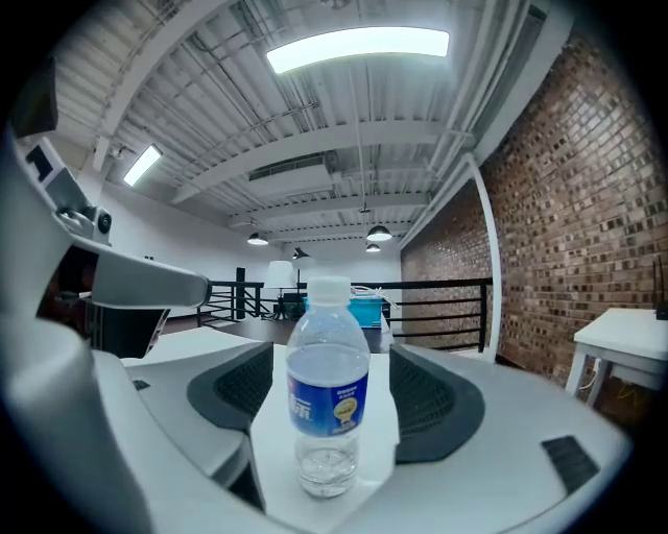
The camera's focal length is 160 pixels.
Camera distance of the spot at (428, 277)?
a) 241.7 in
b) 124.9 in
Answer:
b) 124.9 in
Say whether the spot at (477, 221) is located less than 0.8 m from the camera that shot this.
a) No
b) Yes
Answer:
a) No
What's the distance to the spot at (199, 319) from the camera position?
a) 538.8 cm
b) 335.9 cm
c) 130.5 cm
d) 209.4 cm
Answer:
d) 209.4 cm
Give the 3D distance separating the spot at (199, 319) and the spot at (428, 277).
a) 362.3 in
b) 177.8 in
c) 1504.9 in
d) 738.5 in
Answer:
b) 177.8 in
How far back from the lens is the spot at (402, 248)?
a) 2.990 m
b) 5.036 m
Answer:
b) 5.036 m
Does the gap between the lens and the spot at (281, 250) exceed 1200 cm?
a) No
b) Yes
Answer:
a) No
